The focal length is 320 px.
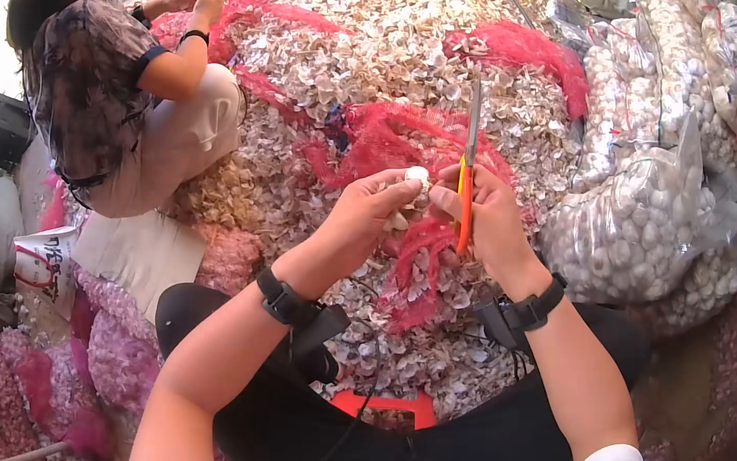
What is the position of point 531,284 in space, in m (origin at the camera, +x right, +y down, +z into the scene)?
(0.165, 0.054, 0.291)

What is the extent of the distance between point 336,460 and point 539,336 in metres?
0.323

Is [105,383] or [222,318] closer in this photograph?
[222,318]

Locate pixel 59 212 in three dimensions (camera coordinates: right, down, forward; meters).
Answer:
(-1.164, -0.068, 0.774)

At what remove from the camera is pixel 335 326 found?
0.325 m

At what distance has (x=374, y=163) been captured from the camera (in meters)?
0.756

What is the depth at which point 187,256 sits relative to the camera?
709mm

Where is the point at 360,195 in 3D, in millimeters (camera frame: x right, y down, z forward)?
(-9, -37, 338)

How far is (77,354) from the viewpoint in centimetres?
68.2

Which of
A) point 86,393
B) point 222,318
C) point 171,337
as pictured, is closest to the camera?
point 222,318

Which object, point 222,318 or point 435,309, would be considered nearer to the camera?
point 222,318

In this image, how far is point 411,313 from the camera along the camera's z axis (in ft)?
2.413

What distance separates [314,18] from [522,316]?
3.217ft

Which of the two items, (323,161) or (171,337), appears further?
(323,161)

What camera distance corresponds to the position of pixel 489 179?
1.086 ft

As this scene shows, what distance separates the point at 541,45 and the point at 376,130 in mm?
766

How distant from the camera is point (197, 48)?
514mm

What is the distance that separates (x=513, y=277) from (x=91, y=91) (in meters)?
0.708

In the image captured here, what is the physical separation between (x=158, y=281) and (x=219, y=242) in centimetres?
20.8

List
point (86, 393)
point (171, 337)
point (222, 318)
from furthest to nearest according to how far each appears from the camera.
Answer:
point (86, 393)
point (171, 337)
point (222, 318)

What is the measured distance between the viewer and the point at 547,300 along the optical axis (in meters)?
0.284

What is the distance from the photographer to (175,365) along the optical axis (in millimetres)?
279

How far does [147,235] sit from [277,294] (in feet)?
2.328
